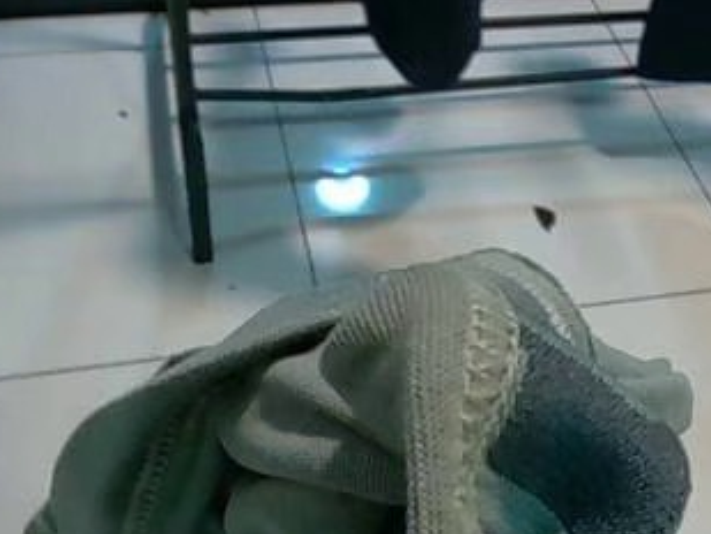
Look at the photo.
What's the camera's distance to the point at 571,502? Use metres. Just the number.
0.081

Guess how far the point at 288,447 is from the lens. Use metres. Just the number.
0.105

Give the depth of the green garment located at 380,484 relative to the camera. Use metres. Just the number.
0.091

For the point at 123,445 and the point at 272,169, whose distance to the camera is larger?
point at 272,169

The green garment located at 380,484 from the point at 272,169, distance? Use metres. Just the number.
1.079

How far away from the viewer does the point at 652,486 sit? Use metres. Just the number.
0.081

